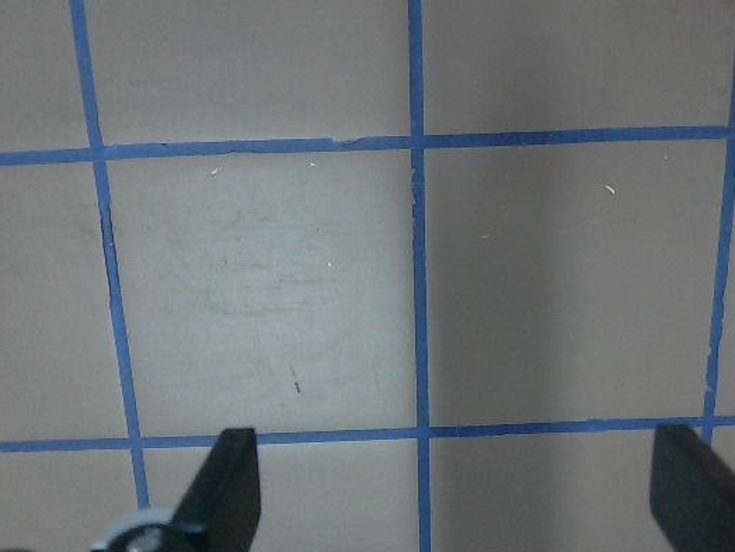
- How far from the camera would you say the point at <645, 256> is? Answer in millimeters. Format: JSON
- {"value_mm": 508}
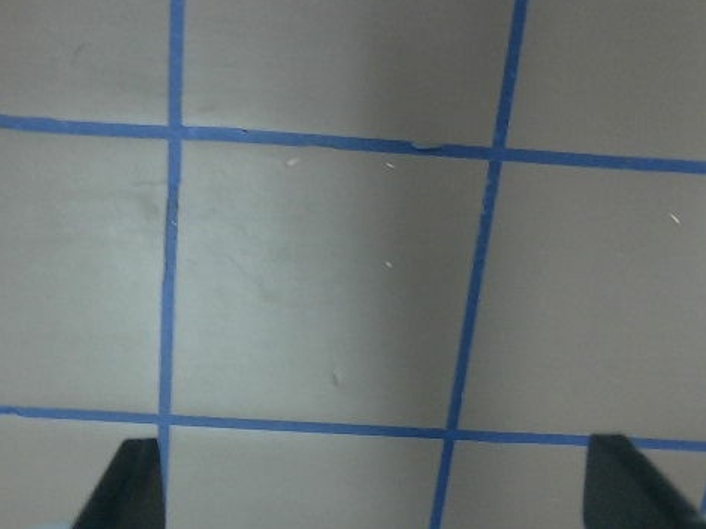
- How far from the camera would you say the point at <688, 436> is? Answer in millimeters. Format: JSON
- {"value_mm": 621}
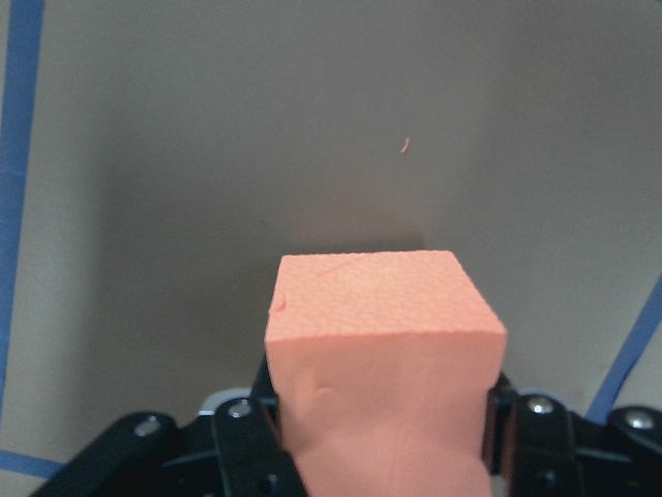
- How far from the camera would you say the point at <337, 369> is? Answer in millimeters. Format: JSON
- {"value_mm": 119}
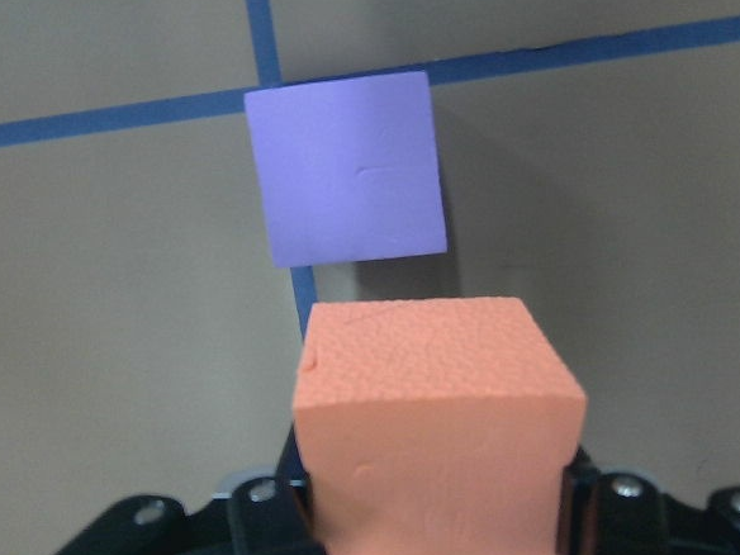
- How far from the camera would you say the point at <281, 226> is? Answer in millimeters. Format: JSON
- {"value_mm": 197}
